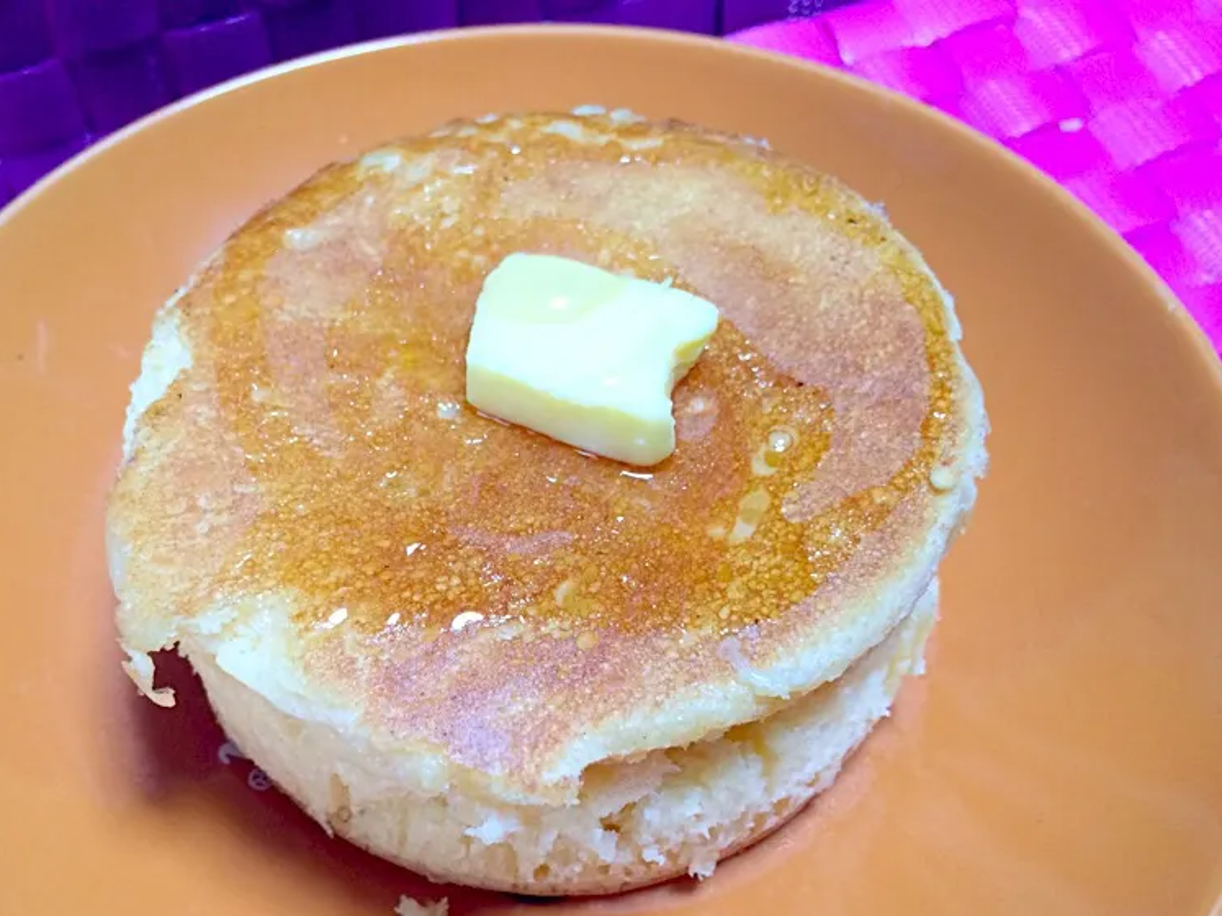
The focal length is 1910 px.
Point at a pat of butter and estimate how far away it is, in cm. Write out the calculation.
Pixel: (583, 355)
Edge pixels: (471, 326), (681, 378)
Span in pixels = √((681 - 471)² + (378 - 326)²) = 216 px
True span ≈ 3.1 cm
Depth = focal length · true span / span in pixels = 1910 · 3.1 / 216 = 27.4 cm
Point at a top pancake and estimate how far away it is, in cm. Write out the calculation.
Pixel: (516, 525)
Edge pixels: (110, 512), (980, 401)
Span in pixels = √((980 - 110)² + (512 - 401)²) = 877 px
True span ≈ 12.4 cm
Depth = focal length · true span / span in pixels = 1910 · 12.4 / 877 = 27.0 cm
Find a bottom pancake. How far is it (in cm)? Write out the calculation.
Pixel: (614, 797)
Edge pixels: (306, 810), (869, 731)
Span in pixels = √((869 - 306)² + (810 - 731)²) = 569 px
True span ≈ 8.1 cm
Depth = focal length · true span / span in pixels = 1910 · 8.1 / 569 = 27.2 cm
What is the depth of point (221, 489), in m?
0.27
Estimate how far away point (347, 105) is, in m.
0.34
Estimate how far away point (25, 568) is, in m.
0.30
